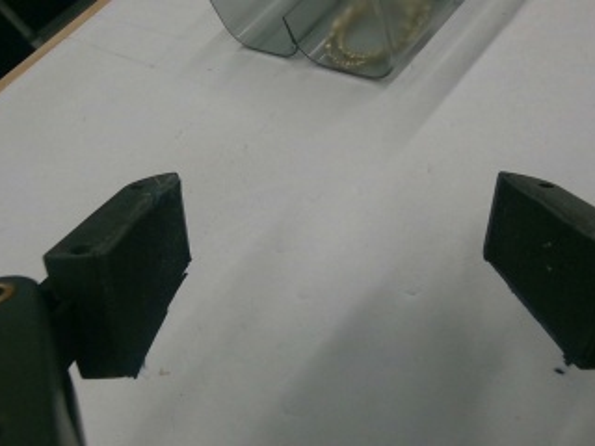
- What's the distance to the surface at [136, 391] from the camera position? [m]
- 0.139m
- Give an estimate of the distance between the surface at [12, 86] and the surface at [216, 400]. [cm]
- 35.0cm
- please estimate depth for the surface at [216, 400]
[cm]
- 12.7cm
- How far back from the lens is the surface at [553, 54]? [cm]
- 15.3cm
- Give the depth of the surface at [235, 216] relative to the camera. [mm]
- 168mm
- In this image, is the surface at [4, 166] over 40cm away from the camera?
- no
